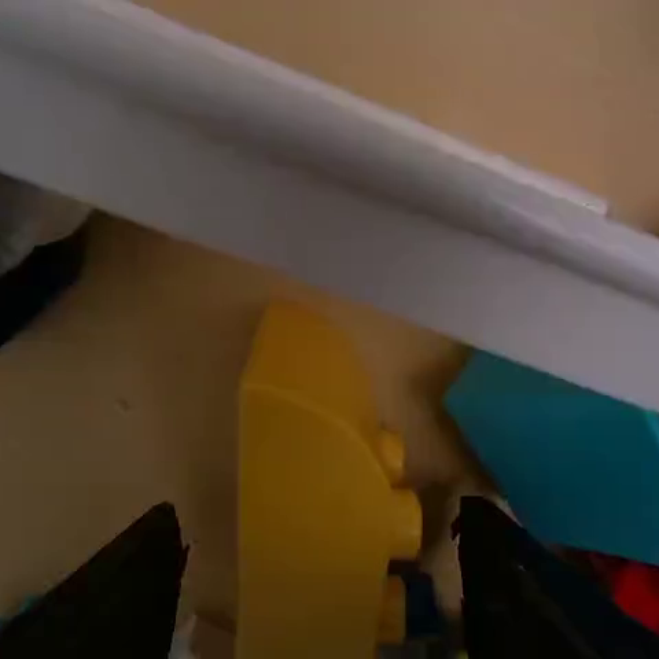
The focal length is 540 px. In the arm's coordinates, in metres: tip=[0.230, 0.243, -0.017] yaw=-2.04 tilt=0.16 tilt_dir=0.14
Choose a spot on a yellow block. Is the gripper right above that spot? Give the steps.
Yellow block: pixel (301, 508)
Spot straight below the gripper: (322, 529)
Gap right in the image ~ -0.001 m
Gap up in the image ~ 0.021 m
Image right, in the arm's axes = (cos(yaw), sin(yaw)) = (cos(-2.04), sin(-2.04)) = (-0.452, -0.892)
Image up, in the arm's axes = (-sin(yaw), cos(yaw)) = (0.892, -0.452)
Move = gap right * image right + gap up * image up = -0.001 * (-0.452, -0.892) + 0.021 * (0.892, -0.452) = (0.019, -0.009) m
Target = tip + move = (0.230, 0.243) + (0.019, -0.009) = (0.249, 0.234) m
Length of the move = sqrt(0.019**2 + (-0.009)**2) = 0.021 m
Lined up (within 0.02 m)? 0.021 >= 0.02, so no
